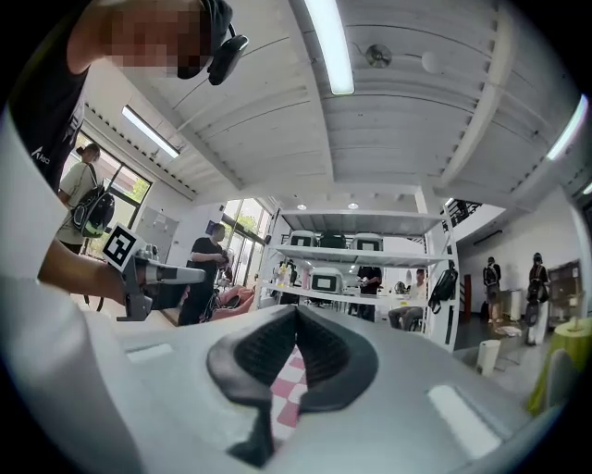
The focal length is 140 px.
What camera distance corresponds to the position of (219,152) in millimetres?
2107

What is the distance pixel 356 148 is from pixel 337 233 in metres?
1.295

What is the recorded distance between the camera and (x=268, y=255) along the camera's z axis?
5.024ft

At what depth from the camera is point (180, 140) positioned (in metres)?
1.774

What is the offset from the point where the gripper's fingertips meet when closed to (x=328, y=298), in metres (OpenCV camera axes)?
(0.289, 0.497, 1.057)

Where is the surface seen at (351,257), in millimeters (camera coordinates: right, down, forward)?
(631, 246, 1534)

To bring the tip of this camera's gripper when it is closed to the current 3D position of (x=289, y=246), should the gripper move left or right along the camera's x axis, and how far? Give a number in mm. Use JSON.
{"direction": "left", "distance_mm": 76}

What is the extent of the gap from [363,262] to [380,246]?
327 millimetres

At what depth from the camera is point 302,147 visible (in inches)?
74.25

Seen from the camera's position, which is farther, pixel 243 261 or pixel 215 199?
pixel 243 261

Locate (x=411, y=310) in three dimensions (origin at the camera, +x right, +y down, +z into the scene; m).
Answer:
(1.830, 1.189, 1.717)

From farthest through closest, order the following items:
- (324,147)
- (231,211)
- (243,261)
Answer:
(243,261)
(231,211)
(324,147)

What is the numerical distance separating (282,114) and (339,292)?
2165 millimetres

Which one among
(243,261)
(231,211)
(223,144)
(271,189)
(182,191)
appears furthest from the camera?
(243,261)

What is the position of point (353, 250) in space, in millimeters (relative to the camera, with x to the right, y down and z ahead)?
(534, 131, 1257)

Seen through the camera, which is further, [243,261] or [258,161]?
[243,261]

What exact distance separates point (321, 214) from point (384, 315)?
4.872 meters

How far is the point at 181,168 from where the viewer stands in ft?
8.265

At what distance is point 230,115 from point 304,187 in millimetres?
1635

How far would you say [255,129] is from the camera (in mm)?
1658

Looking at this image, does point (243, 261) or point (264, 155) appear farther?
point (243, 261)

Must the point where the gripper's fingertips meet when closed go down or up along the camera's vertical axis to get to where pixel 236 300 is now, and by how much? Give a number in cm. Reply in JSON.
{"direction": "down", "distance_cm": 92.0}

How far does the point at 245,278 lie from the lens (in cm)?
615.4

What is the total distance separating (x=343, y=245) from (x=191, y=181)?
394.3 cm

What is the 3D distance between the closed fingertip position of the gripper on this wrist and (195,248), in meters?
1.881

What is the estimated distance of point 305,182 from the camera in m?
2.453

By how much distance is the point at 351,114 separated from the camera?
1275 millimetres
